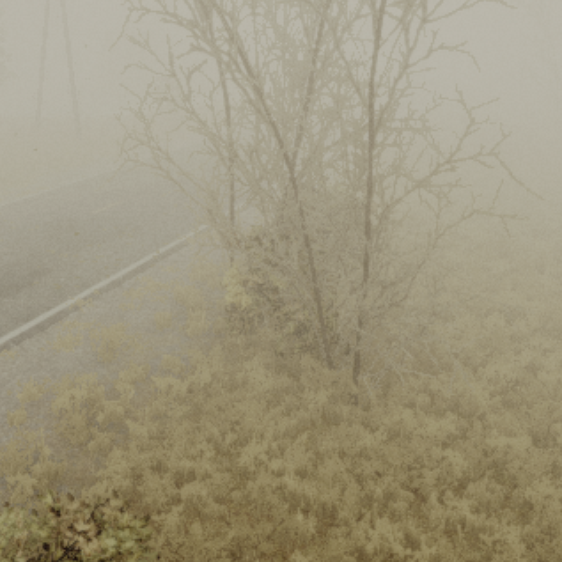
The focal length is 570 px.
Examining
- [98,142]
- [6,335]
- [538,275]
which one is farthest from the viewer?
[98,142]

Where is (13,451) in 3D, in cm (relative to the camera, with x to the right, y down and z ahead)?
(-382, 237, 793)

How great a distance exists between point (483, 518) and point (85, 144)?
24.8 metres

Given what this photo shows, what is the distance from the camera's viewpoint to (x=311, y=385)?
10.4 m

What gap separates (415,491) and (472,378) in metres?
2.68

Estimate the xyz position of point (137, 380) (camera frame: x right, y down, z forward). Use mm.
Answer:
(-2680, 1770, 10394)

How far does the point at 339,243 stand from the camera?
9.75 m

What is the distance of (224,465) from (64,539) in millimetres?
3620

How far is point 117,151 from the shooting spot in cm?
2704

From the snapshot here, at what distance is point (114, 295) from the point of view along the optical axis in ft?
43.8

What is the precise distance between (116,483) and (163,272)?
294 inches

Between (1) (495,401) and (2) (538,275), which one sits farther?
(2) (538,275)

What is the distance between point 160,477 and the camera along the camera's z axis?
864 centimetres

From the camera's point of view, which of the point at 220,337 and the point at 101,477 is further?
the point at 220,337

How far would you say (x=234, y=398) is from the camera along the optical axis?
10.2 m

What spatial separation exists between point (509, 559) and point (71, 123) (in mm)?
33794

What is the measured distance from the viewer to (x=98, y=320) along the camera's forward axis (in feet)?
40.3

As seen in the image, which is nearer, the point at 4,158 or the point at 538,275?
the point at 538,275

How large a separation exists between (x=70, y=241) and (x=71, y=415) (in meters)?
7.69

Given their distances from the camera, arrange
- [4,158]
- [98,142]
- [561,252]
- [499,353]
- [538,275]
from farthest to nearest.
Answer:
[98,142]
[4,158]
[561,252]
[538,275]
[499,353]

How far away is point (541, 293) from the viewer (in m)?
14.6

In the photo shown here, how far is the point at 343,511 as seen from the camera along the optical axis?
7.92 metres

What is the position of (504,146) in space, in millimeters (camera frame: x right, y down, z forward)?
(11724, -7383, 31301)
